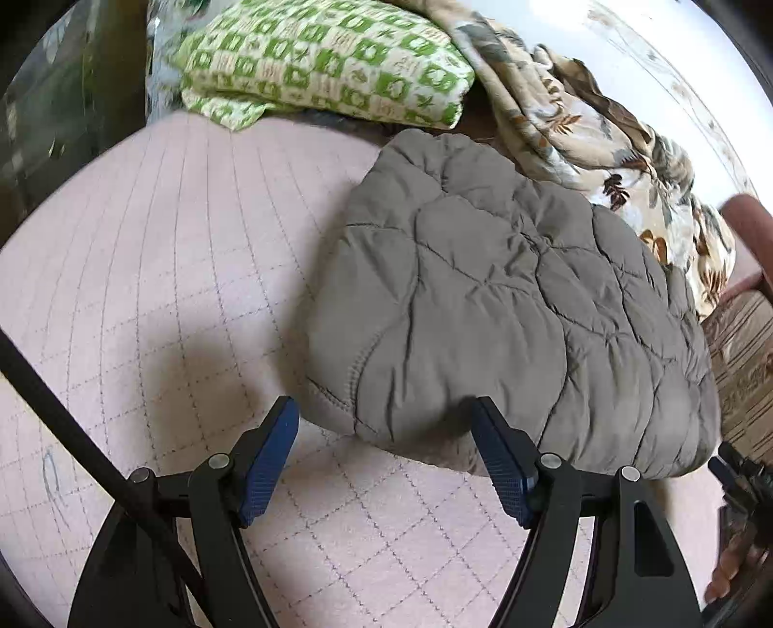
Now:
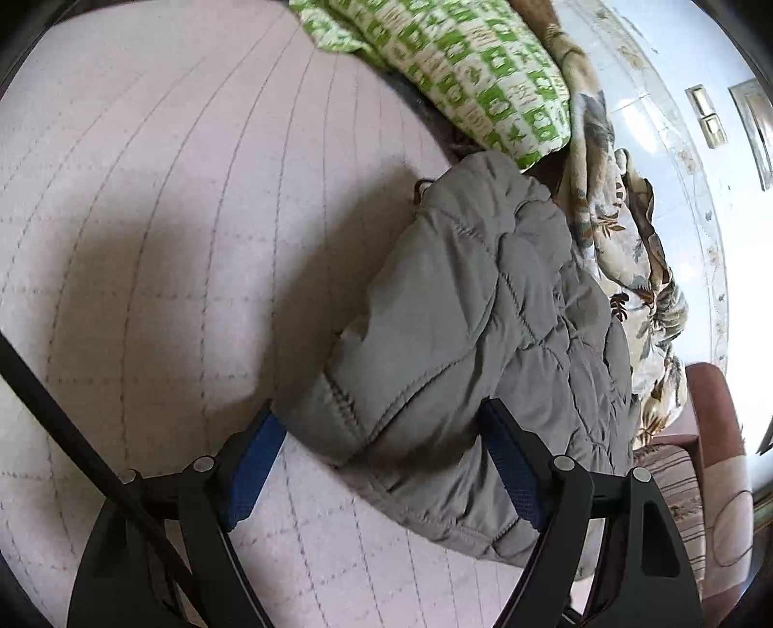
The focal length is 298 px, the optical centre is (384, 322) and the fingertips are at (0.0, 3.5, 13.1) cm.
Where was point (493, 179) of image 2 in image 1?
[405, 162]
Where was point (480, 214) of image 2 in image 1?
[388, 206]
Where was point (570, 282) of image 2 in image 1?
[531, 201]
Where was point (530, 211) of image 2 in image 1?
[452, 166]
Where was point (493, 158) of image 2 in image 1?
[401, 141]
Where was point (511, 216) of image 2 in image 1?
[431, 183]
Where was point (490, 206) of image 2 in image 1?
[399, 192]
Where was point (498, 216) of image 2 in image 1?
[410, 195]
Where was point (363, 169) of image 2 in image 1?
[317, 211]
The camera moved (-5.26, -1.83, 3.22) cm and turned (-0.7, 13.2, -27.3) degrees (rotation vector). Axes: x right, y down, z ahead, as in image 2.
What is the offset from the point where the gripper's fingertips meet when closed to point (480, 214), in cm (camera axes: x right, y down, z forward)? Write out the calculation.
Same point in image 1: (388, 206)
Lens distortion: small
Without the rotation = (388, 206) rotated by (0.7, -13.2, 27.3) degrees = (376, 200)
Disparity in x = 376 − 480 = -104 px
Pixels from centre = 376 − 384 = -8 px
Depth = (focal length × move right − pixels from centre × move ahead) ÷ disparity = (298 × (-5.26) − (-8) × 3.22) ÷ (-104) = (-1567.48 − (-25.76)) ÷ (-104) = -1541.72 ÷ (-104) = 14.8 cm
Right of the camera ≈ 5.2 cm
Down from the camera ≈ -5.9 cm
Offset = (right, down, depth) − fingertips = (5.2, -5.9, 14.8) − (0.0, 3.5, 13.1) = (5.2, -9.4, 1.7) cm
Between the fingers? no
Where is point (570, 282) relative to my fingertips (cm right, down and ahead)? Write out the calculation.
Same point in image 1: (531, 201)
Lens distortion: large, but it mostly cancels out here
Without the rotation = (531, 201) rotated by (0.7, -13.2, 27.3) degrees = (491, 267)
Disparity in x = 491 − 570 = -79 px
Pixels from centre = 491 − 384 = 107 px
Depth = (focal length × move right − pixels from centre × move ahead) ÷ disparity = (298 × (-5.26) − 107 × 3.22) ÷ (-79) = (-1567.48 − 344.54) ÷ (-79) = -1912.02 ÷ (-79) = 24.2 cm
Right of the camera ≈ 17.6 cm
Down from the camera ≈ -3.8 cm
Offset = (right, down, depth) − fingertips = (17.6, -3.8, 24.2) − (0.0, 3.5, 13.1) = (17.6, -7.3, 11.1) cm
Between the fingers? no
